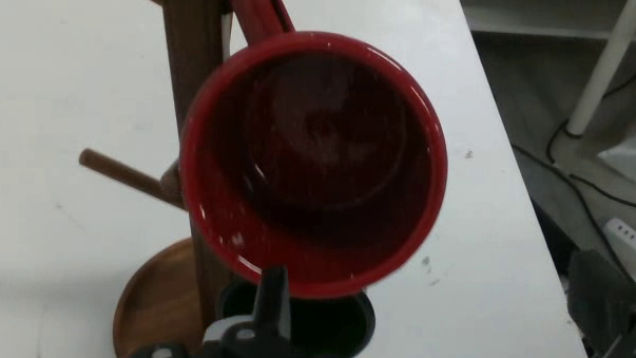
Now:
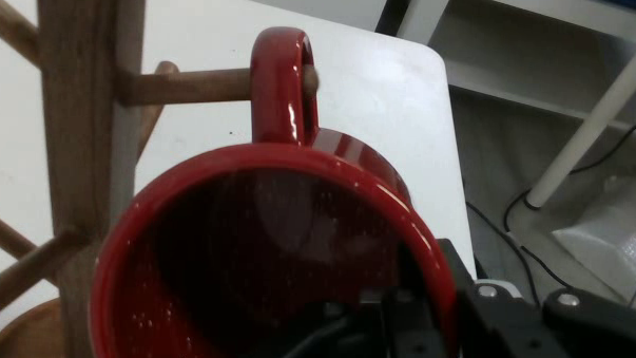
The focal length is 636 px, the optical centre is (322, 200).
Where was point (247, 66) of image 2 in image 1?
hidden
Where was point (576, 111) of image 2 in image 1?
[598, 32]
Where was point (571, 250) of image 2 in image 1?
[619, 169]
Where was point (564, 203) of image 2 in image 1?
[605, 126]
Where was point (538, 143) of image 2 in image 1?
[568, 74]
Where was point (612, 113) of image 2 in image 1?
[634, 26]
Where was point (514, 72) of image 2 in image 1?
[530, 7]
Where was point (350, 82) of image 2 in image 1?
[373, 29]
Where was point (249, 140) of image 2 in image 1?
hidden
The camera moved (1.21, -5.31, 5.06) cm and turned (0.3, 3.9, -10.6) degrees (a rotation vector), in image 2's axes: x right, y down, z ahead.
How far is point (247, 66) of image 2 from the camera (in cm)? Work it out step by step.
Match in image 1: hidden, so can't triangulate
Estimated depth ≈ 61.6 cm
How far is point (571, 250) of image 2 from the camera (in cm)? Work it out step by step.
Match in image 1: (619, 169)
Lens distortion: small
Without the rotation = (619, 169) rotated by (-0.3, -3.9, 10.6) degrees = (568, 223)
Shift in y = 223 - 250 = -27 px
Pixels from centre = 223 - 200 = 23 px
Depth = (focal length * move down - pixels from centre * move ahead) / shift = (636 * (-5.31) - 23 * 5.06) / (-27) = (-3377.16 - 116.38) / (-27) = -3493.54 / (-27) = 129.4 cm
